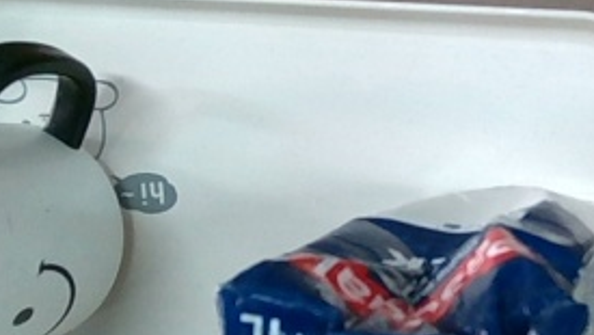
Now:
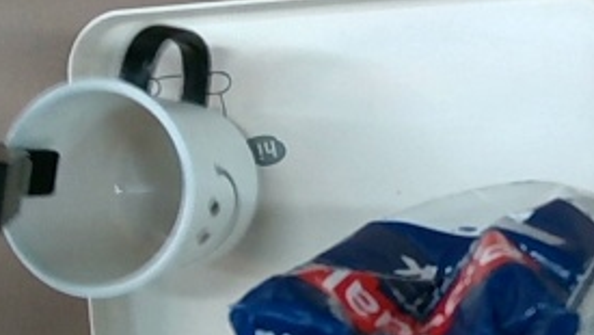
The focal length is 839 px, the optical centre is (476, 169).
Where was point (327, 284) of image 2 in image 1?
moved
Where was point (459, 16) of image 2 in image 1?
[426, 50]
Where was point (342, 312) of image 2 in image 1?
moved
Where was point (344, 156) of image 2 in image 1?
[251, 217]
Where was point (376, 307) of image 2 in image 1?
moved
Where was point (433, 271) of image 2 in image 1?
moved
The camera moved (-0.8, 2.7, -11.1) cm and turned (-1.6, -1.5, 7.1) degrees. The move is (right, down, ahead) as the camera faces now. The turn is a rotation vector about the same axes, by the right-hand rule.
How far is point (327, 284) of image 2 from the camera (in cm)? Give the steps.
In image 1: it moved, so can't triangulate
Depth ≈ 13.7 cm
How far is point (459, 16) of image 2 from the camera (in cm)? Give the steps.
In image 1: (426, 50)
Lens distortion: small
With the camera's turn undone = (426, 50) rotated by (1.6, 1.5, -7.1) degrees = (432, 32)
Shift in x = 432 − 459 = -27 px
Pixels from centre = 432 − 476 = -44 px
Depth = (focal length × move right − pixels from centre × move ahead) ÷ shift = (839 × (-0.8) − (-44) × (-11.1)) ÷ (-27) = (-671.2 − 488.4) ÷ (-27) = -1159.6 ÷ (-27) = 42.9 cm
